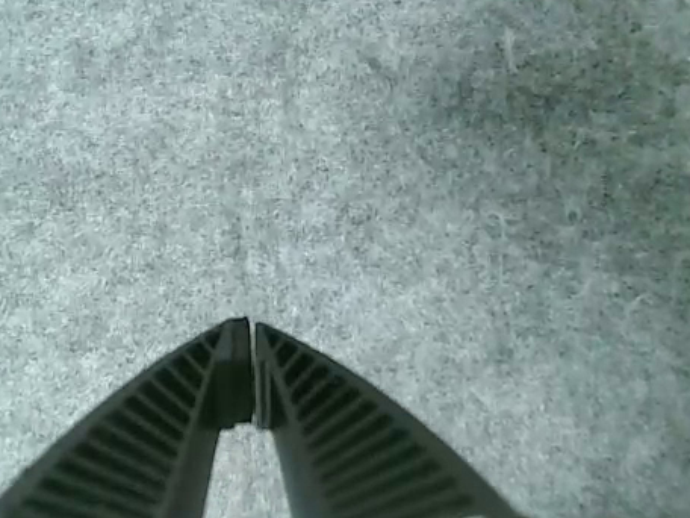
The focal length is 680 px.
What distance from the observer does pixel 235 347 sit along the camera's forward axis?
0.407ft

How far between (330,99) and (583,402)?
0.13m

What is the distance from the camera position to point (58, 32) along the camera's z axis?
0.781 feet

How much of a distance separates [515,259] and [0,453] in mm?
200

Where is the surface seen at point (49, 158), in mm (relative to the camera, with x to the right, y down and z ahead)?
(-108, -37, 242)

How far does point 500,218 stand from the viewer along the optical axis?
0.761 feet

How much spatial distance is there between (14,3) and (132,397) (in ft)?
0.65

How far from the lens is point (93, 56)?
0.779 feet

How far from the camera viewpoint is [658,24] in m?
0.22

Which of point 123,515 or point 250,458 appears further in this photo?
point 250,458

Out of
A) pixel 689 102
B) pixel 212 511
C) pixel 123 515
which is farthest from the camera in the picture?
pixel 212 511

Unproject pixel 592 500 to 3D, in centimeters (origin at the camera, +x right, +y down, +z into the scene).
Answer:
(8.1, 7.9, 23.7)

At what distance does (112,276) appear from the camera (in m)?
0.24

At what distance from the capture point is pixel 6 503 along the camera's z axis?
0.08m

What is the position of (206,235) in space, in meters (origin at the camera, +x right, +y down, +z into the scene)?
(-0.049, -0.008, 0.240)

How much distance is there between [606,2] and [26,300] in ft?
0.74

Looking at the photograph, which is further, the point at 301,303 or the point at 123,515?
the point at 301,303

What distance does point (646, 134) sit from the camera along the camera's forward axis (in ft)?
0.74

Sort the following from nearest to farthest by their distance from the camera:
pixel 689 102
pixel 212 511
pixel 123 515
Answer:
pixel 123 515
pixel 689 102
pixel 212 511

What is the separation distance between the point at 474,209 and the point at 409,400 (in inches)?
2.69

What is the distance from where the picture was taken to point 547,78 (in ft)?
0.74

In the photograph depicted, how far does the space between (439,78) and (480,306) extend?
78mm
